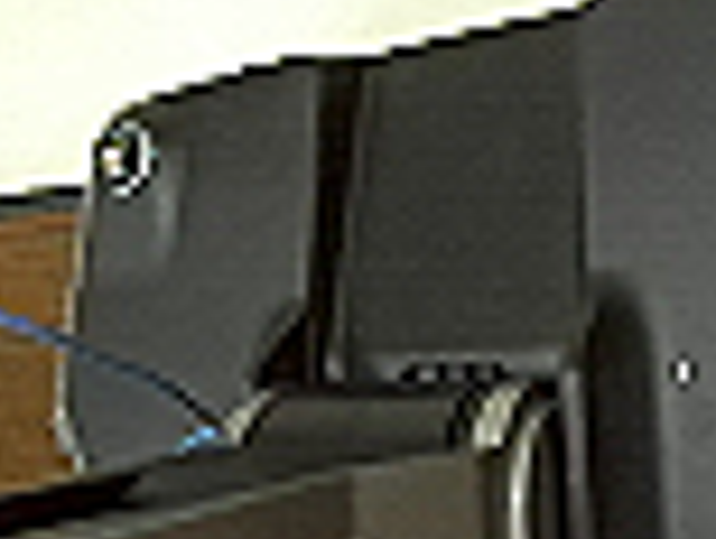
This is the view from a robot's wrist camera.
> How far from the camera would you say the surface at x=432, y=264 is (inches)?
21.3 in
> How far from the camera would you say the surface at x=469, y=469 is (inches)?
13.9 in
> How far from the camera would you say the surface at x=450, y=487 is (inches)?
13.6 in
> How far from the camera would you say the surface at x=348, y=525 is (inches)?
12.1 in
